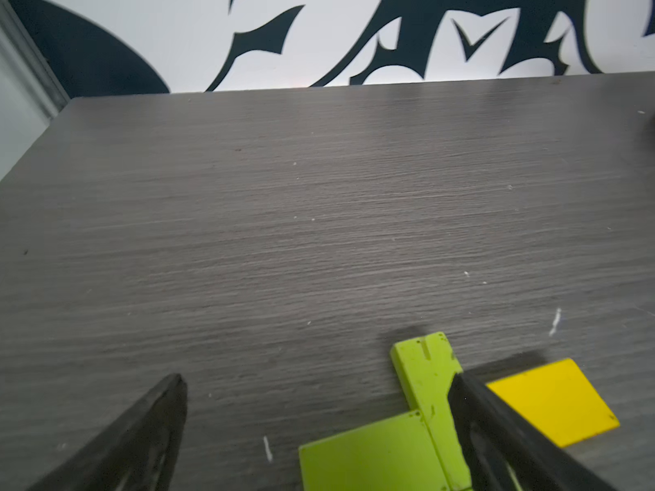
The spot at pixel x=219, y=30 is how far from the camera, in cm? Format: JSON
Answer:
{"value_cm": 34.7}
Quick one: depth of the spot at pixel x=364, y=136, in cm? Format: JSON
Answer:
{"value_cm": 31.6}
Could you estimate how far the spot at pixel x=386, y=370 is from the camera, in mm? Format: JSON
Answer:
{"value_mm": 162}
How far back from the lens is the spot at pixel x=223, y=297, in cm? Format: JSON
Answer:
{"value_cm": 18.4}
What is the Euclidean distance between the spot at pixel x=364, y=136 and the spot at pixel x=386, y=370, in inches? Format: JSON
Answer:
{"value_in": 9.5}
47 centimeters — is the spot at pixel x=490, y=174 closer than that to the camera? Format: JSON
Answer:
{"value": true}
